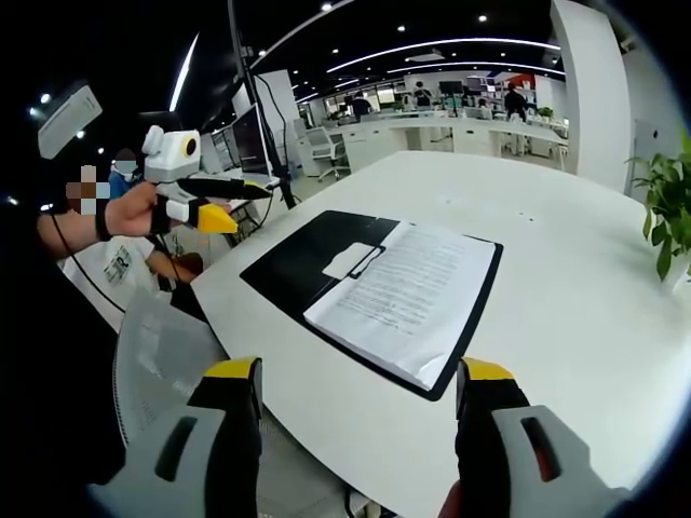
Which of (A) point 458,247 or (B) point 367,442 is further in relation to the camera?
(A) point 458,247

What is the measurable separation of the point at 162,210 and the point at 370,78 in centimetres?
659.7

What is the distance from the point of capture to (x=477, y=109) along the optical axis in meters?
3.022

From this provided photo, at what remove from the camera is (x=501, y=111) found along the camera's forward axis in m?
3.147

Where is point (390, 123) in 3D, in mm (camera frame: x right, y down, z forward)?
(483, -1888, 2624)

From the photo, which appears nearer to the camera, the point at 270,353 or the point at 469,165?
the point at 270,353

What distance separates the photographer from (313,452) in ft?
0.604

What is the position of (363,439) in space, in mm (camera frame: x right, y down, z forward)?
(10, 187, 191)

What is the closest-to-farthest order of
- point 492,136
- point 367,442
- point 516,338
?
1. point 367,442
2. point 516,338
3. point 492,136

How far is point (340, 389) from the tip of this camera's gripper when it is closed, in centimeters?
15.2

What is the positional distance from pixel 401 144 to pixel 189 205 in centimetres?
292.6

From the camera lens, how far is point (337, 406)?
0.749 ft

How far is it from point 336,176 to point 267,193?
3287 millimetres

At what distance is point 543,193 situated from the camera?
500 millimetres

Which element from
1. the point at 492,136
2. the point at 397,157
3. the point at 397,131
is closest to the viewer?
the point at 397,157

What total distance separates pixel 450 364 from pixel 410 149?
3.206 meters

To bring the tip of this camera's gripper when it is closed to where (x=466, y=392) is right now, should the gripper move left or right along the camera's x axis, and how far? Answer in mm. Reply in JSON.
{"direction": "right", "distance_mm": 37}

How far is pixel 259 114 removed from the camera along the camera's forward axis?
482 millimetres

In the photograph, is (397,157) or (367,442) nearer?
(367,442)

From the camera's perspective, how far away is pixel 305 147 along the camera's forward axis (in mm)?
3331

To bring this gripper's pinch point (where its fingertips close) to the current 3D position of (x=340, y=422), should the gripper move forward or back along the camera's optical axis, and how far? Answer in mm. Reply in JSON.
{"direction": "forward", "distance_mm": 86}

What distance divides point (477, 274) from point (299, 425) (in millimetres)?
334

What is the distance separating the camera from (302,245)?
532mm

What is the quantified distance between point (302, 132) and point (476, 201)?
11.887ft

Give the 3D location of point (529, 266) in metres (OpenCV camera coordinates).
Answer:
(0.308, 0.003, 0.316)

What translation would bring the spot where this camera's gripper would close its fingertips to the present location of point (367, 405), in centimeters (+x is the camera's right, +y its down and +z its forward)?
(1.1, 9.8, 9.8)

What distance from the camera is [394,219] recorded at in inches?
20.94
